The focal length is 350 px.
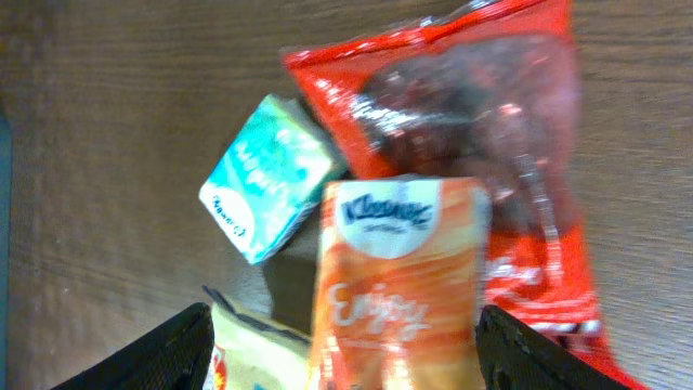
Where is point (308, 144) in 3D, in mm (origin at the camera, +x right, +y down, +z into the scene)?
(-17, -23, 168)

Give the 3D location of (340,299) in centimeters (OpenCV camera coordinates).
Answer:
(-0.1, 3.3, 11.0)

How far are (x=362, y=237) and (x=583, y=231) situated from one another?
98 millimetres

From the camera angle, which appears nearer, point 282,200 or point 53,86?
point 282,200

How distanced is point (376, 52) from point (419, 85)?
0.077 ft

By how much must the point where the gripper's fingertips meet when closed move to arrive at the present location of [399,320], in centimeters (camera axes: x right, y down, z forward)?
(1.7, 0.2, 0.8)

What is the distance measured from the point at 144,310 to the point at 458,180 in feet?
0.852

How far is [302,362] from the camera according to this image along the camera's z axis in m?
0.150

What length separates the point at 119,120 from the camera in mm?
273

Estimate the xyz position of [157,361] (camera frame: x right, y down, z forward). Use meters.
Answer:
(-0.036, 0.033, 0.068)

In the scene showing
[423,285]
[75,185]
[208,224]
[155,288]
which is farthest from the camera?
[75,185]

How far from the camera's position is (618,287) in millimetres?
139

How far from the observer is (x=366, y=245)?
111 millimetres

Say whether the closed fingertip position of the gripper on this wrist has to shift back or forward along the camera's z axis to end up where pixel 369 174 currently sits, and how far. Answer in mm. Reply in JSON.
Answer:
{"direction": "forward", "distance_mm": 50}

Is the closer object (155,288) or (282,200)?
(282,200)

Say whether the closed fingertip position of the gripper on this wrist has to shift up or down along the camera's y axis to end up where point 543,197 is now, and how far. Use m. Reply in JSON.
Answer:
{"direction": "up", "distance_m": 0.034}

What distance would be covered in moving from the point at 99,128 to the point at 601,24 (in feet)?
1.105

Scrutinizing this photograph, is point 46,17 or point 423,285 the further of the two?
point 46,17

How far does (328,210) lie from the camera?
122mm

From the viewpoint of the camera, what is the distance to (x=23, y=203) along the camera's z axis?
0.338 meters

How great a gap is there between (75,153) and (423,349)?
13.09 inches

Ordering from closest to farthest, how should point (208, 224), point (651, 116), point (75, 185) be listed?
1. point (651, 116)
2. point (208, 224)
3. point (75, 185)

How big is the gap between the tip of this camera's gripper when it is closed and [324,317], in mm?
19

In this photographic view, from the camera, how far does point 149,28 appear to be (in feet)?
0.843

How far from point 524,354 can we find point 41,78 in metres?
0.425

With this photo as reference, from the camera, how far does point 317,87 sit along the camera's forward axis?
143 millimetres

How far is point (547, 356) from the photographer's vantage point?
0.214 feet
